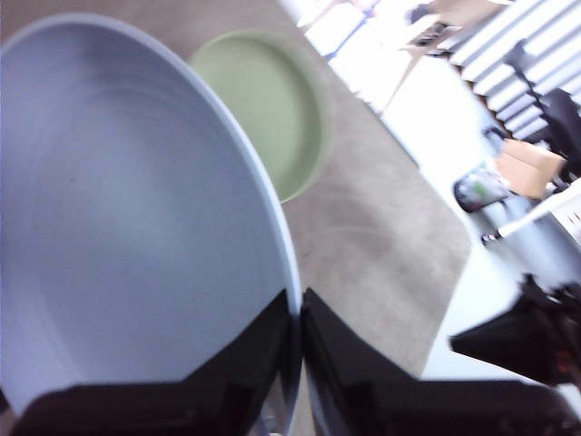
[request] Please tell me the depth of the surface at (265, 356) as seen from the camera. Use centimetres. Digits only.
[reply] 8.8
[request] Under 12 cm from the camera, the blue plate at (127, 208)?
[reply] No.
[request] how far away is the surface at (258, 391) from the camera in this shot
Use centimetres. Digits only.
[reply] 7.6
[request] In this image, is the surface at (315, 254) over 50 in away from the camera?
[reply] No.
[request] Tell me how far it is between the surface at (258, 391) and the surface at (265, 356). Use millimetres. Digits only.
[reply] 11
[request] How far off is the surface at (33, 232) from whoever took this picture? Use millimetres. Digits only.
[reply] 188
